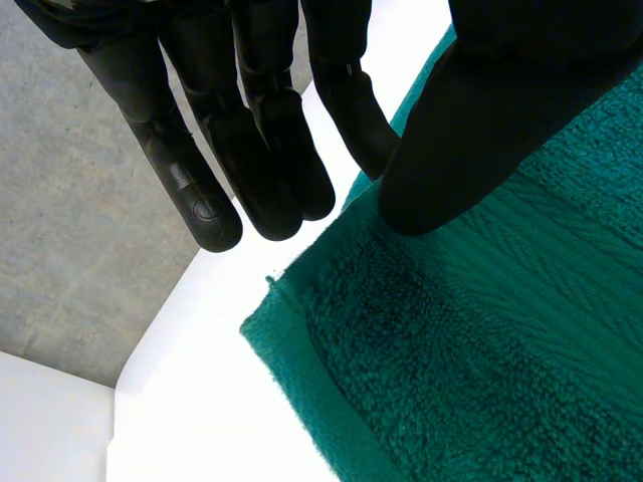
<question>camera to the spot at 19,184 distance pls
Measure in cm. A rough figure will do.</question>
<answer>55cm or so.</answer>
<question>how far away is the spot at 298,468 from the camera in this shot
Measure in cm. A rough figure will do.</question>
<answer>Around 25cm.</answer>
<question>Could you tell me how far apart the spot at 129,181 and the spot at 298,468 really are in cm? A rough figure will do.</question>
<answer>roughly 52cm</answer>
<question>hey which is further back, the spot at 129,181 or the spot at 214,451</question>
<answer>The spot at 129,181 is more distant.</answer>
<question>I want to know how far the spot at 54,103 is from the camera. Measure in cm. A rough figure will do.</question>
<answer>About 55cm.</answer>
